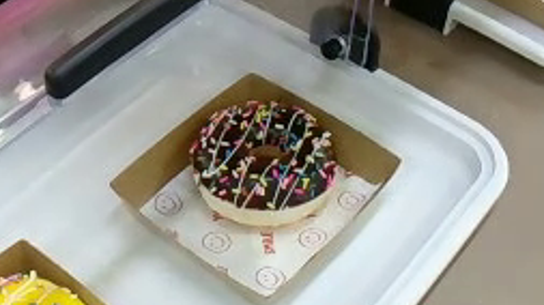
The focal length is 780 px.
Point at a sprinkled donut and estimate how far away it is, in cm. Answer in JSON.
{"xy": [261, 153], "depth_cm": 48.7}
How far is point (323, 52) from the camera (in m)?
0.547
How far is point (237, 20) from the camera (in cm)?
60.4
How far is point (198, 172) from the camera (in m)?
0.488
